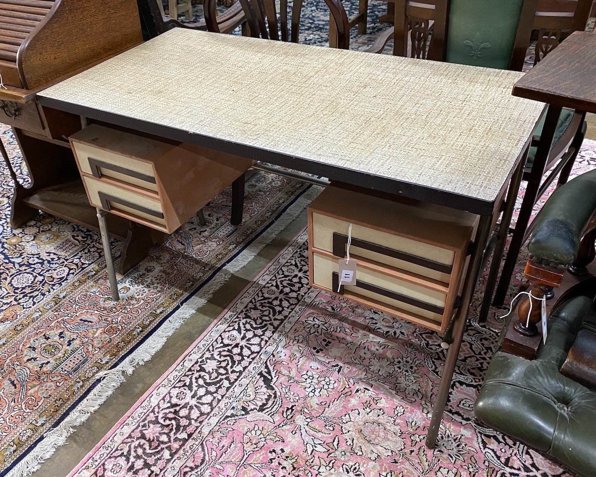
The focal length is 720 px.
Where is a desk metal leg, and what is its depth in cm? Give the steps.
Position in the image: (458, 328)
Opposite edges: (430, 448), (487, 215)
Size in the image = √((487 - 430)² + (448 - 215)²) = 240 px
Real size ≈ 59.4 cm
Distance = focal length · real size / size in the image = 720 · 59.4 / 240 = 178.2 cm
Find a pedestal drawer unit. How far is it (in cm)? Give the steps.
Position in the image: (150, 175)
Opposite edges: (77, 163), (227, 186)
Size in the image = √((227 - 77)² + (186 - 163)²) = 152 px
Real size ≈ 44.4 cm
Distance = focal length · real size / size in the image = 720 · 44.4 / 152 = 210.3 cm
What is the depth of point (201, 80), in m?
2.06
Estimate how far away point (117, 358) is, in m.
2.29
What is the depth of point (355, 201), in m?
1.82
